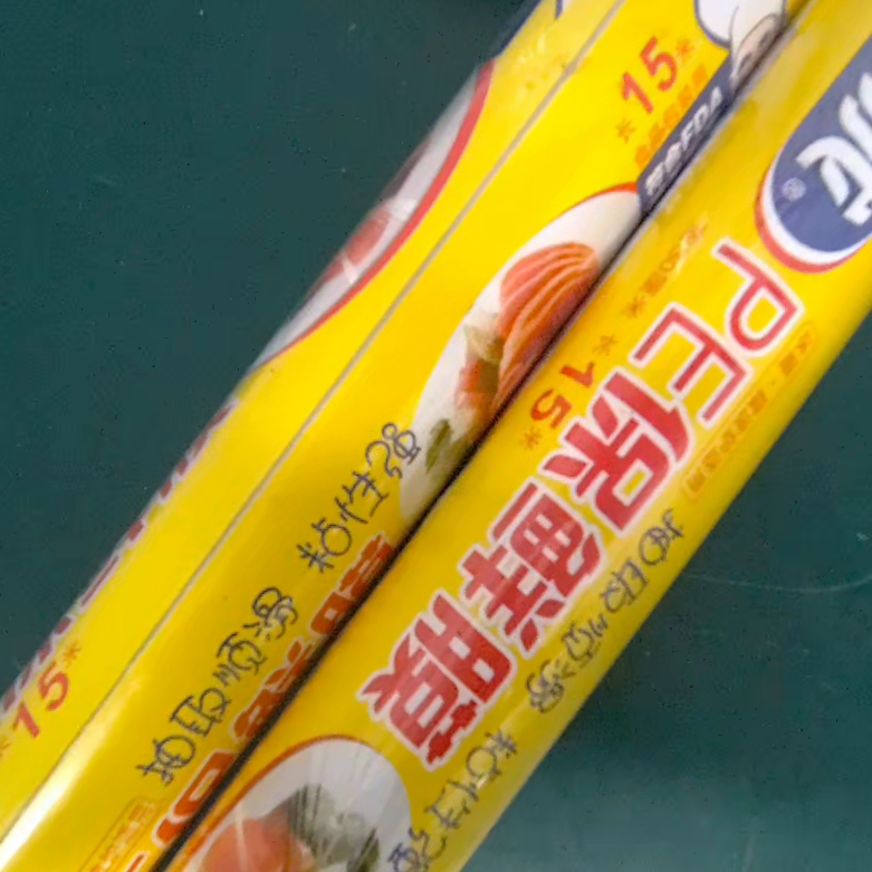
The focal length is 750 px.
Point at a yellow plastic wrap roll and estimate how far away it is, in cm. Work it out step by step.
Pixel: (322, 858)
Opposite edges: (443, 497), (630, 636)
Size in pixels = sqrt((630 - 443)^2 + (636 - 497)^2) = 233 px
Actual size ≈ 3.7 cm
Depth = focal length * actual size / size in pixels = 750 * 3.7 / 233 = 11.9 cm
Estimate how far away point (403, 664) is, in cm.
11.9
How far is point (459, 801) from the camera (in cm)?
11.9
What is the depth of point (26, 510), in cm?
16.6
